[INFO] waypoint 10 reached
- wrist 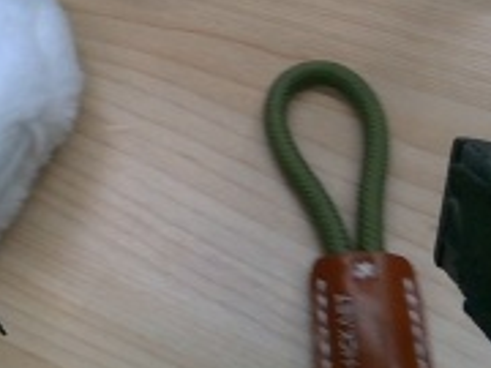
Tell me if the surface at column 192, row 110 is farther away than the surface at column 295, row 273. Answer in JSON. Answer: {"result": true}
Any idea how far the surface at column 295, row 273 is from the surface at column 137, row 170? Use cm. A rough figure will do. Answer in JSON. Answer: {"result_cm": 5}
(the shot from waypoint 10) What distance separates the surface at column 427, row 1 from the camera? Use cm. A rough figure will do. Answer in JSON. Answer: {"result_cm": 20}
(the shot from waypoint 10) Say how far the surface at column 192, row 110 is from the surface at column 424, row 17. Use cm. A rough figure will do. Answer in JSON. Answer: {"result_cm": 8}
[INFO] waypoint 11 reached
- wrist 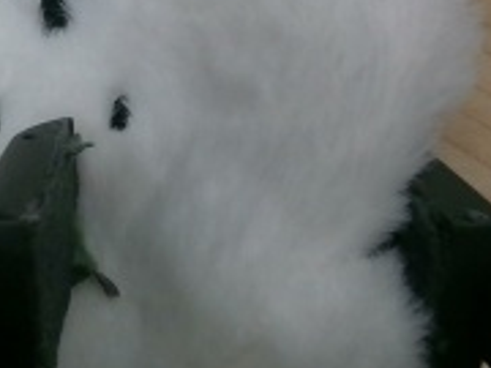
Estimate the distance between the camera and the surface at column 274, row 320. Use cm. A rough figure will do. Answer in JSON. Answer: {"result_cm": 8}
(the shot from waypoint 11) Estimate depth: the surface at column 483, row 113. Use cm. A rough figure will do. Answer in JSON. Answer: {"result_cm": 12}
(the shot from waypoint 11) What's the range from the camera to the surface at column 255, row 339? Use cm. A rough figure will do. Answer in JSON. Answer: {"result_cm": 8}
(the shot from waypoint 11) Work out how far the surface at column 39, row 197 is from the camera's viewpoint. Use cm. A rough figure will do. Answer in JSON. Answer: {"result_cm": 7}
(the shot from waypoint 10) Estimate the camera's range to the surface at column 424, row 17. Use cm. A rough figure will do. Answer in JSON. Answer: {"result_cm": 20}
